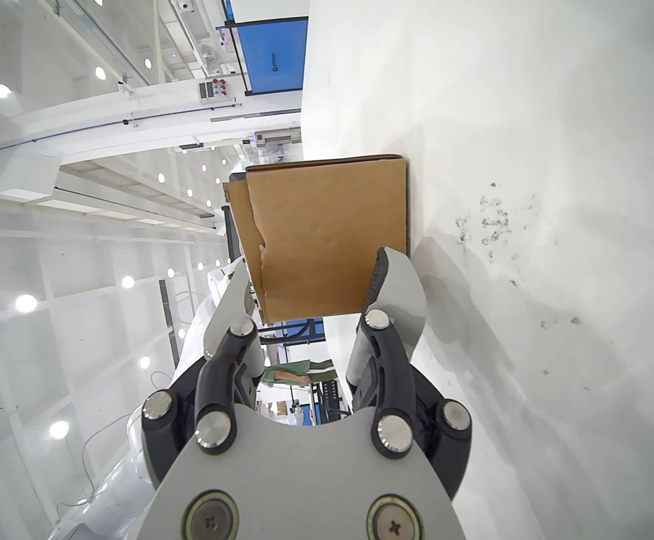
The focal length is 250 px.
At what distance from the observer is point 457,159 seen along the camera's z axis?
0.085 meters

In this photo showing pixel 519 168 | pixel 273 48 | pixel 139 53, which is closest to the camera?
pixel 519 168

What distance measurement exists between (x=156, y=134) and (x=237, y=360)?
3.636 m

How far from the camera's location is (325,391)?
2.471 meters

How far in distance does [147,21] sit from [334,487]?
601.3 cm

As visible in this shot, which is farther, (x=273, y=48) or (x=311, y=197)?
(x=273, y=48)

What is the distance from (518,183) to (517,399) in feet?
0.211

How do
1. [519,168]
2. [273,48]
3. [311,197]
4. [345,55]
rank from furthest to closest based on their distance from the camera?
1. [273,48]
2. [345,55]
3. [311,197]
4. [519,168]

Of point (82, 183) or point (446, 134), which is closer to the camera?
point (446, 134)

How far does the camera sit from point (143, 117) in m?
2.780

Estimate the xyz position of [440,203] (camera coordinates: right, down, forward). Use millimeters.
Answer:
(56, -26, 101)

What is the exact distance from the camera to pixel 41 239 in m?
3.002

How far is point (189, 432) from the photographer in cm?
7.1

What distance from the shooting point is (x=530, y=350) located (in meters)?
0.064

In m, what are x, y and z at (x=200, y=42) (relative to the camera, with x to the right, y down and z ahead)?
(-1.784, -3.726, 3.916)

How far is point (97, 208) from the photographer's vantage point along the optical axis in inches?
131.18

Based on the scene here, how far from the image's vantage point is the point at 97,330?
136.85 inches

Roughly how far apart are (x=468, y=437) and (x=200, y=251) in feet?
20.215

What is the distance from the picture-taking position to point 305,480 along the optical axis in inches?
1.96

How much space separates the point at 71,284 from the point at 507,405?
4.543 m

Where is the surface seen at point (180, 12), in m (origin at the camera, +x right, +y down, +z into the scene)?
(-2.068, -4.158, 3.735)

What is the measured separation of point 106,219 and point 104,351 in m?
1.994

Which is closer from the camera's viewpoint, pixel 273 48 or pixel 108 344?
pixel 273 48
